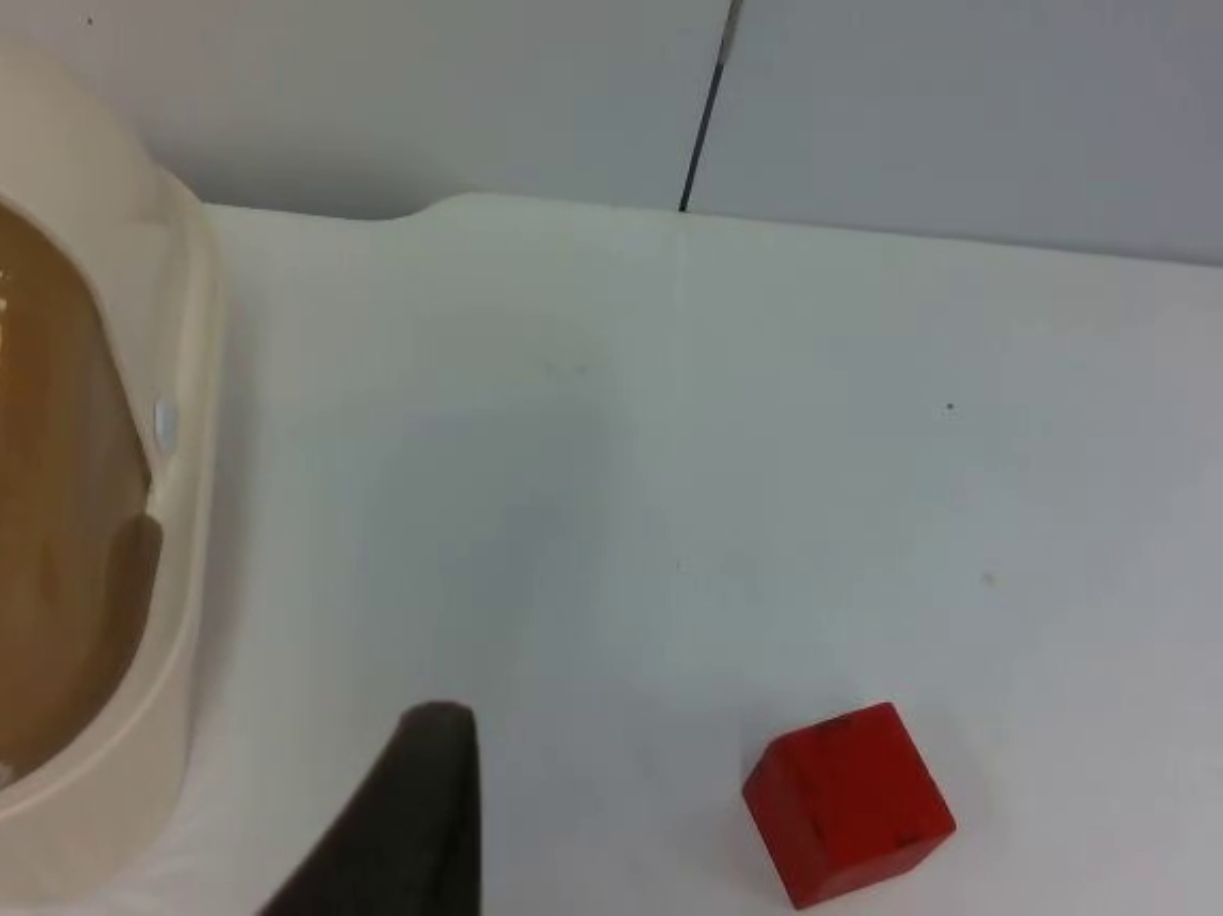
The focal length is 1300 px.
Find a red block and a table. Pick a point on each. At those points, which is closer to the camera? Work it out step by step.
Red block: at (846, 799), depth ≈ 45.4 cm
Table: at (711, 445), depth ≈ 60.7 cm
Compare the depths: 45.4 < 60.7
Closer: red block
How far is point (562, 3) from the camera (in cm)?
58.7
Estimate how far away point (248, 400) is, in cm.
59.8
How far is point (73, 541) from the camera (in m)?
0.358
